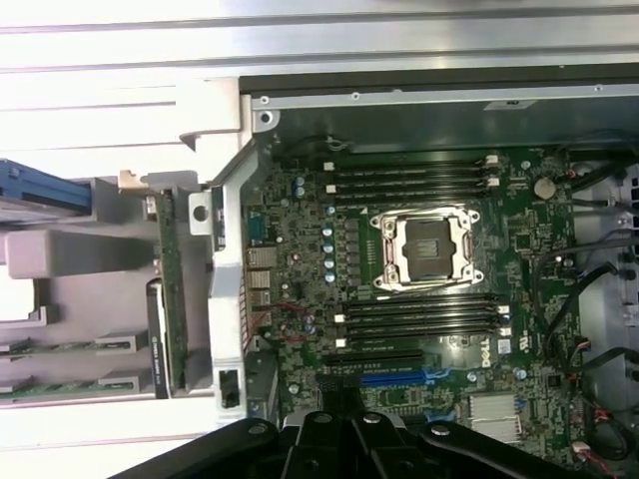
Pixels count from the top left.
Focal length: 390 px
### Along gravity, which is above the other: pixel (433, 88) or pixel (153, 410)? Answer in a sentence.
The one that's higher is pixel (433, 88).

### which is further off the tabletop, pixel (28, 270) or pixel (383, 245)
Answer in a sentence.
The one that's higher is pixel (28, 270).

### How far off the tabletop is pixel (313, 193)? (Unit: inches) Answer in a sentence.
Measured up from the tabletop, pixel (313, 193) is at 0.7 inches.

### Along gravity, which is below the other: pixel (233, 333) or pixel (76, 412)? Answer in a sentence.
The one that's lower is pixel (76, 412).

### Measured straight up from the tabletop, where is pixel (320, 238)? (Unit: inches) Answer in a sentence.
Pixel (320, 238) is 0.7 inches above the tabletop.

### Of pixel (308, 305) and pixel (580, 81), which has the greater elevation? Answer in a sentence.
Of pixel (308, 305) and pixel (580, 81), pixel (580, 81) is higher.

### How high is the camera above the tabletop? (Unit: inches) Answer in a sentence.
The lens's height over the tabletop is 14.9 inches.

